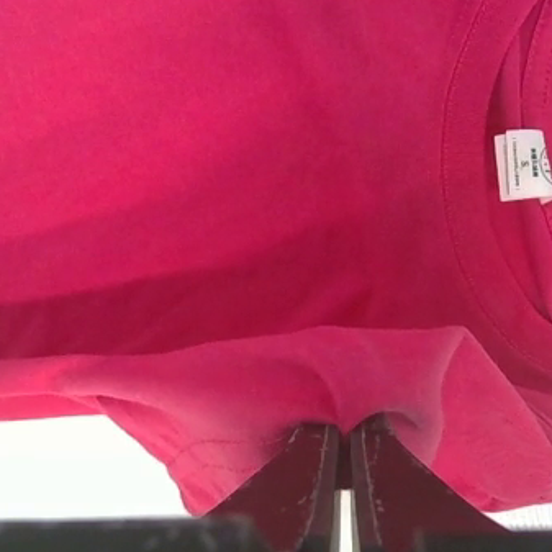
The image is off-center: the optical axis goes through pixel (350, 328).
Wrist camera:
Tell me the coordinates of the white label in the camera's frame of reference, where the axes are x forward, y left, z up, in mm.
238, -64, 60

